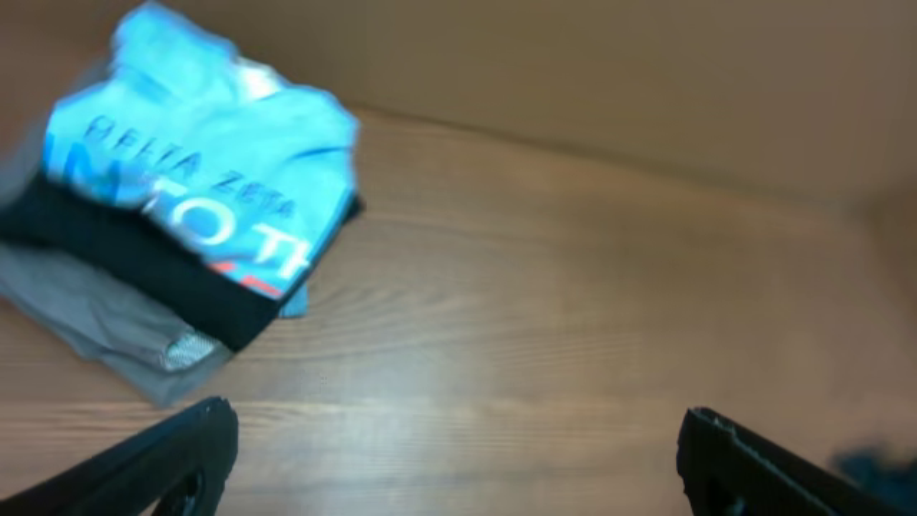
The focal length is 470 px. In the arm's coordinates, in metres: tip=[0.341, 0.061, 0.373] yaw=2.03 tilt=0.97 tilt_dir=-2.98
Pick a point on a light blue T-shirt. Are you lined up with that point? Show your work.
Light blue T-shirt: pixel (205, 144)
Spot straight below the gripper: (286, 467)
Error right in the picture ≈ -0.105 m
Error up in the picture ≈ 0.209 m
Picture right, in the arm's axes = (cos(yaw), sin(yaw)) = (cos(2.03), sin(2.03)) = (-0.443, 0.896)
Picture up, in the arm's axes = (-sin(yaw), cos(yaw)) = (-0.896, -0.443)
Move = error right × picture right + error up × picture up = -0.105 × (-0.443, 0.896) + 0.209 × (-0.896, -0.443) = (-0.141, -0.187) m
Target = tip + move = (0.341, 0.061) + (-0.141, -0.187) = (0.200, -0.126) m
Distance to move = √((-0.141)² + (-0.187)²) = 0.234 m
Lined up (within 0.02 m)? 0.234 ≥ 0.02, so no
